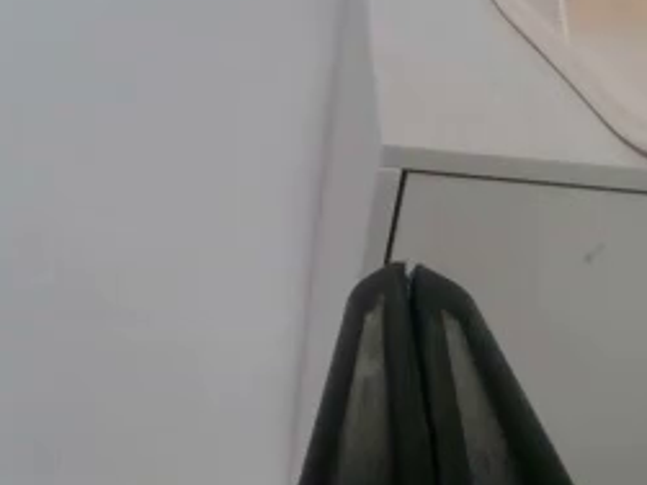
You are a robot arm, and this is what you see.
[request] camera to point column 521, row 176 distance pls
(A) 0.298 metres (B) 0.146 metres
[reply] (A)
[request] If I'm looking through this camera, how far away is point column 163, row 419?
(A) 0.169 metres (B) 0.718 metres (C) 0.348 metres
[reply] (B)
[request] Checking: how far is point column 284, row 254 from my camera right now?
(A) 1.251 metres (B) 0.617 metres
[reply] (B)
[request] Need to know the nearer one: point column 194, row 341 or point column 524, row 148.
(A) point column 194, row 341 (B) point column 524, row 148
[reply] (B)
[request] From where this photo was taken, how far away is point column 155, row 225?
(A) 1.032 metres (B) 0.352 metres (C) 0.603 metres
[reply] (C)
